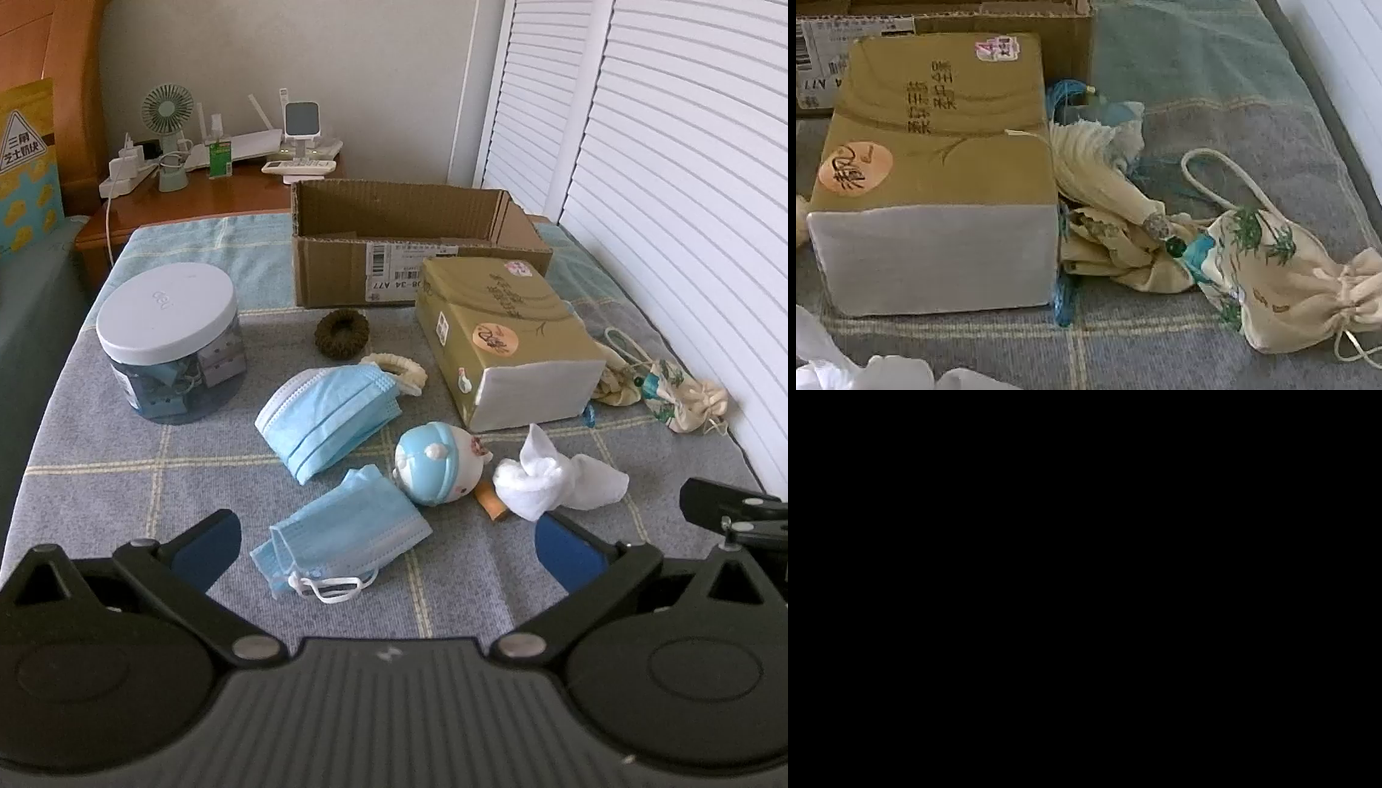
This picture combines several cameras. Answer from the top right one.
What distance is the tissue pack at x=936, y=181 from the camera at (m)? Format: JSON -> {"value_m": 0.270}
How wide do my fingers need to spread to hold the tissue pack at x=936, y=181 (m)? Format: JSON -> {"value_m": 0.092}
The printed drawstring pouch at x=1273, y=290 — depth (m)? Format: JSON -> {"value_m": 0.290}
